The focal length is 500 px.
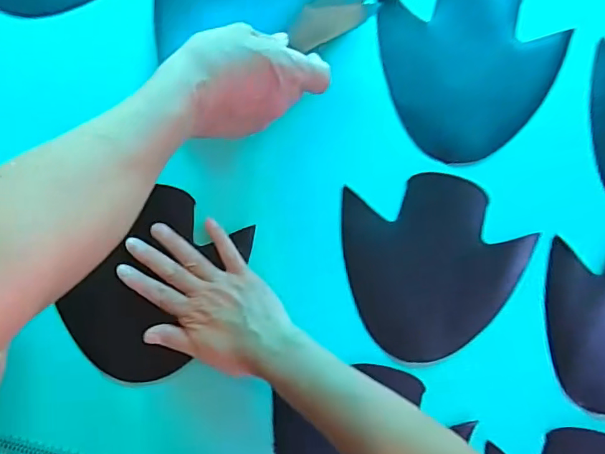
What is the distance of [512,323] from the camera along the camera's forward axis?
1.819ft

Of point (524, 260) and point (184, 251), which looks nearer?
point (184, 251)

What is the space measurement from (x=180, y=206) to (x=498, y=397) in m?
0.38

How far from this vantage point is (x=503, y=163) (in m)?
0.57

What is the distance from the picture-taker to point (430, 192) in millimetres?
547

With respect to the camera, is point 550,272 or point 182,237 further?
point 550,272

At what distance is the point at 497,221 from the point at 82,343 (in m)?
0.43

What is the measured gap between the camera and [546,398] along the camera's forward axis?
55.1 cm

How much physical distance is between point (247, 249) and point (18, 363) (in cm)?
24.0

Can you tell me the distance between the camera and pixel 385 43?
57.8 cm

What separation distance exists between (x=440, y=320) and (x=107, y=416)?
13.61 inches

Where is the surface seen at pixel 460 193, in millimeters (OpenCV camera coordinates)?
(151, -28, 557)

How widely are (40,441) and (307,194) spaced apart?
1.140 ft

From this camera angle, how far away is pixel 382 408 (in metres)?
0.39

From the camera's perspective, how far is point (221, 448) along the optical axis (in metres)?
0.45

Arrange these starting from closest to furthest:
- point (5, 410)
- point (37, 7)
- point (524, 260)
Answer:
point (5, 410)
point (37, 7)
point (524, 260)

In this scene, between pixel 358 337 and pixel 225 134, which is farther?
pixel 358 337

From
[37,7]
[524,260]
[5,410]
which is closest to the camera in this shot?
[5,410]

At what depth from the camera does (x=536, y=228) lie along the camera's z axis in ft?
1.88

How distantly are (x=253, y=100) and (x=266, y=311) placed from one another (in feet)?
0.58

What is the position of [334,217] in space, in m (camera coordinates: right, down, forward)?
(0.027, -0.005, 0.514)

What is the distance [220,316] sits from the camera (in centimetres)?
42.9

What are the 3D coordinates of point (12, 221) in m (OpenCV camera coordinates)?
(-0.129, -0.003, 0.204)
